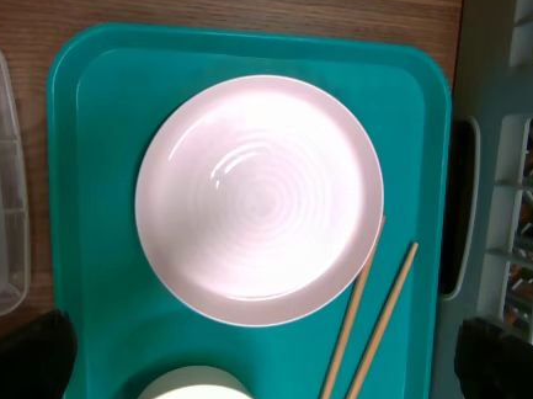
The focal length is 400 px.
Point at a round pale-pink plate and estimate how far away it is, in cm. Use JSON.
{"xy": [259, 193], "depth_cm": 30.8}
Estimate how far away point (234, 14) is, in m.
0.293
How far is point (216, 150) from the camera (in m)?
0.296
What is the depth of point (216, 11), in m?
0.290
